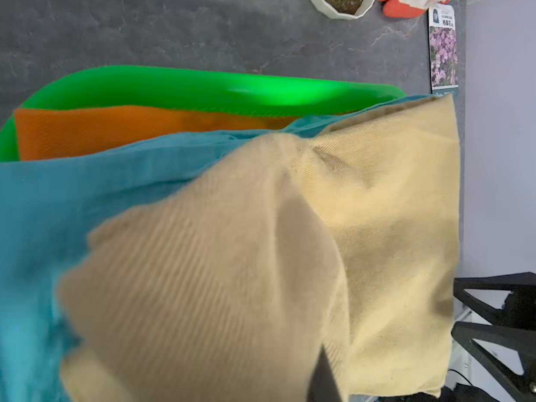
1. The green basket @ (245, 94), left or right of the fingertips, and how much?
1.9 centimetres left to line up with the green basket @ (245, 94).
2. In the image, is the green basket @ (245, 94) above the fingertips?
Yes.
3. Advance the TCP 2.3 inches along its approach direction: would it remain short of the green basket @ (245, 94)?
yes
